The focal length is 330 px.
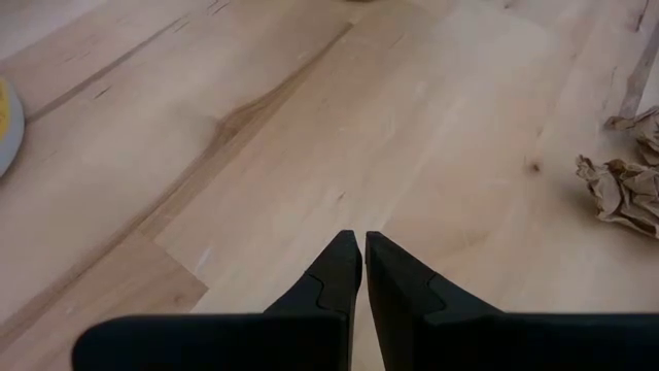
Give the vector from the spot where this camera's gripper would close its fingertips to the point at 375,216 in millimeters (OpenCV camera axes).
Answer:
(10, -6, 49)

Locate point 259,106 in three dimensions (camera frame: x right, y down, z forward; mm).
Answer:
(-39, -45, 180)

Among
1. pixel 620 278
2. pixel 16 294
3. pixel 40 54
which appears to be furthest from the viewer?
pixel 40 54

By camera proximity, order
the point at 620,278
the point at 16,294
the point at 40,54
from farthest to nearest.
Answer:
the point at 40,54 → the point at 620,278 → the point at 16,294

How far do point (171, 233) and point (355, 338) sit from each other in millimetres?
91

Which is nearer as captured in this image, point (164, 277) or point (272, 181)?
point (164, 277)

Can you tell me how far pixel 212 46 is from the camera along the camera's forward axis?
0.20m

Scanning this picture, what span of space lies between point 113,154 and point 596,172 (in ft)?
0.76

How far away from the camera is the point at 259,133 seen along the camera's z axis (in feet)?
0.57

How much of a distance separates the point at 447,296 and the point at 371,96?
146mm

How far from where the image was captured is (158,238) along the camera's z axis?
0.14 m

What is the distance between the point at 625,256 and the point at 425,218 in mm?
100

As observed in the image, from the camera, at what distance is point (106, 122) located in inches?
6.57

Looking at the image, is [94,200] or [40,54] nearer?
[94,200]

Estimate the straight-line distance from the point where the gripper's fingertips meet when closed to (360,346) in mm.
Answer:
50

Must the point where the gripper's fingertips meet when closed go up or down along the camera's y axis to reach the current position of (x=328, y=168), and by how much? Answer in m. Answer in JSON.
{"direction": "up", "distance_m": 0.029}

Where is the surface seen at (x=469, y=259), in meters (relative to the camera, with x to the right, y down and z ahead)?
(0.063, 0.032, 0.153)

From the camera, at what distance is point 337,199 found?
0.526 ft

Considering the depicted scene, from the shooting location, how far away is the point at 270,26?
20.8cm

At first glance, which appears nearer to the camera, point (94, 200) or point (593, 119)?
point (94, 200)

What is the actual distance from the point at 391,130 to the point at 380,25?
8.4 cm

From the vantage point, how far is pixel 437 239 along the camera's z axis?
156 mm

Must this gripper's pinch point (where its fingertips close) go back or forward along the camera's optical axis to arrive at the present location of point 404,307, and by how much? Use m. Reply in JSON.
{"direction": "back", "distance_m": 0.042}

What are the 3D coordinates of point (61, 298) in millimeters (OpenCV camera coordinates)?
(-107, 43, 131)

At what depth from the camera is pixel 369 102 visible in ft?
0.62

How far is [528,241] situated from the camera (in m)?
0.16

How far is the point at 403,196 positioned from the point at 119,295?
130 mm
